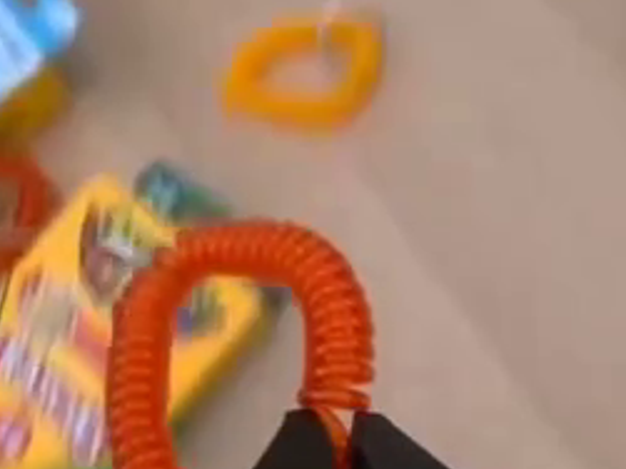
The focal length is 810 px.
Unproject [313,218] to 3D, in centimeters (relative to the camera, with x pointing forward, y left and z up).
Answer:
(28.3, 0.1, 0.5)

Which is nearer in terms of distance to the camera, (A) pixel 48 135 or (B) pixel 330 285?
(B) pixel 330 285

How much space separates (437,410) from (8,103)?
17.8cm

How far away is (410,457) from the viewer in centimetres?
8.8

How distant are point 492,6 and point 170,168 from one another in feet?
0.424

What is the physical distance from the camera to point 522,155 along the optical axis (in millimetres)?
285

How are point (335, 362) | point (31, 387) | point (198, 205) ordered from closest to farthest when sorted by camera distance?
point (335, 362)
point (31, 387)
point (198, 205)

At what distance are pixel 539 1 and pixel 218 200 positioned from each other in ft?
0.444

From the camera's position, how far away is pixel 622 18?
0.298m

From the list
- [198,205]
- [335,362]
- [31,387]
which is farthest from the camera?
[198,205]

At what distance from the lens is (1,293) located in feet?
0.832

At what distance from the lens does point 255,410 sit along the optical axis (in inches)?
10.33

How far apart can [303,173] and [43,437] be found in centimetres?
12.4

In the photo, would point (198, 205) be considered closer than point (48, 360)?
No

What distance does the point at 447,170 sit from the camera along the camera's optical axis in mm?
285

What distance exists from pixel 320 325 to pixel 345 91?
192 millimetres

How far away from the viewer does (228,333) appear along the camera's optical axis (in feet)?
0.812

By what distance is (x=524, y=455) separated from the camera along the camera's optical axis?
0.255m

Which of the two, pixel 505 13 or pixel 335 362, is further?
pixel 505 13

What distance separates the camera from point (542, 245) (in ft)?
0.900

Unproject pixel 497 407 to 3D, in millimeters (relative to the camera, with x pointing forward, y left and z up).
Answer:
(259, -59, -56)

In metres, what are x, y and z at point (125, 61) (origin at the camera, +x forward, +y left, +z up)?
(0.307, 0.071, 0.064)

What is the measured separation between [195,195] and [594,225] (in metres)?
0.135
